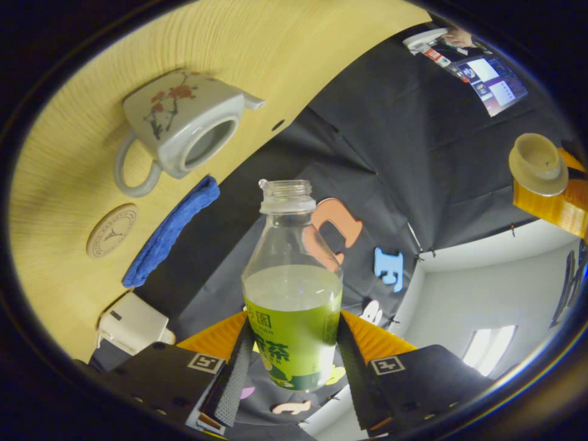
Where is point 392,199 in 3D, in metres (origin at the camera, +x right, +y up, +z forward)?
(0.681, 0.165, 1.231)

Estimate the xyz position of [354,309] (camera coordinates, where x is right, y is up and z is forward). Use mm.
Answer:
(337, -568, 964)

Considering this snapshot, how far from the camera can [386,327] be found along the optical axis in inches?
45.03

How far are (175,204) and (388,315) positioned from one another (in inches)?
58.53

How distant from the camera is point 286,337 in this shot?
0.095 m

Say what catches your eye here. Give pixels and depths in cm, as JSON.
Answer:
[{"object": "blue cloth", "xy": [173, 233], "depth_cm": 41.1}]

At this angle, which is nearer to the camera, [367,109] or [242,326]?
[242,326]

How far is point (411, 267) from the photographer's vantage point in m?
1.369

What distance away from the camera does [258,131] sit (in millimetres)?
475

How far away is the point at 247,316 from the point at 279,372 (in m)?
0.058

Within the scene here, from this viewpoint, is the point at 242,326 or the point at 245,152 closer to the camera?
the point at 242,326

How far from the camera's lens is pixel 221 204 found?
0.663 meters

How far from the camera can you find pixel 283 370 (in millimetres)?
101

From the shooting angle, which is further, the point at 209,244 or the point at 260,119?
the point at 209,244

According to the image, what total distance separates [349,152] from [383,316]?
4.101ft

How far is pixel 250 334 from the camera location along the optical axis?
114mm

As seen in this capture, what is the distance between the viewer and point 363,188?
3.534 feet

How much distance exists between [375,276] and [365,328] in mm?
1137
